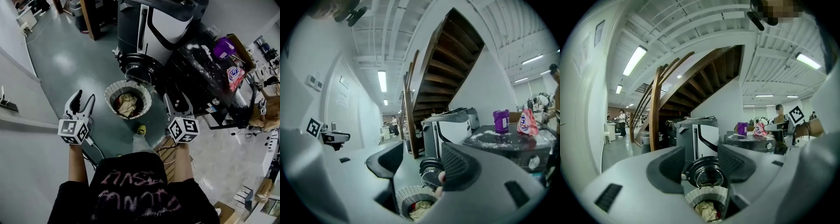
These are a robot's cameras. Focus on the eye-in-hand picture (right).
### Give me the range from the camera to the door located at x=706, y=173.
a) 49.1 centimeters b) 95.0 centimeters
a) 49.1 centimeters

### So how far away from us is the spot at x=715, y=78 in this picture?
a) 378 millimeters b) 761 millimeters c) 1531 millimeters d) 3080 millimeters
c) 1531 millimeters

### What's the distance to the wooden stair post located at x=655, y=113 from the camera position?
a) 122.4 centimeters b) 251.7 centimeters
a) 122.4 centimeters

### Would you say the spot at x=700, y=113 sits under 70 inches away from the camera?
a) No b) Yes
a) No

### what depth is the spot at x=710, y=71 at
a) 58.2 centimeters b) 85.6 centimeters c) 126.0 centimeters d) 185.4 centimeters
c) 126.0 centimeters

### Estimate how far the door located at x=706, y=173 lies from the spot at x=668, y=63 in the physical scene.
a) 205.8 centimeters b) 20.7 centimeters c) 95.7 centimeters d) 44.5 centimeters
a) 205.8 centimeters

